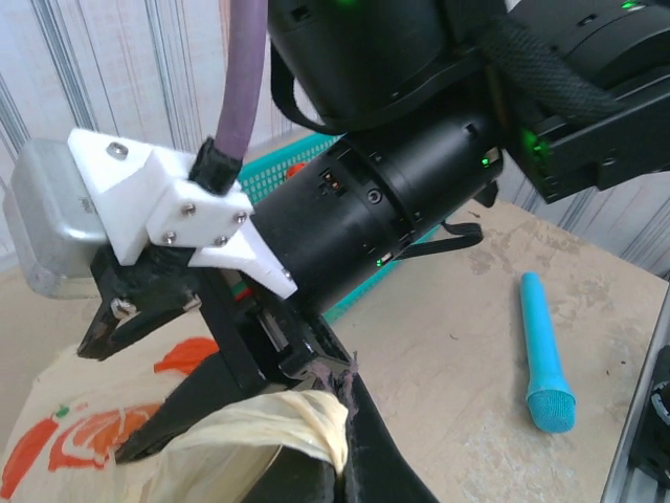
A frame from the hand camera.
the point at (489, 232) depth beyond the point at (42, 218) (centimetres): 59
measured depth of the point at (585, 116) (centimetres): 13
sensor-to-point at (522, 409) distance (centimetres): 47
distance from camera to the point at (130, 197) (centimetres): 9
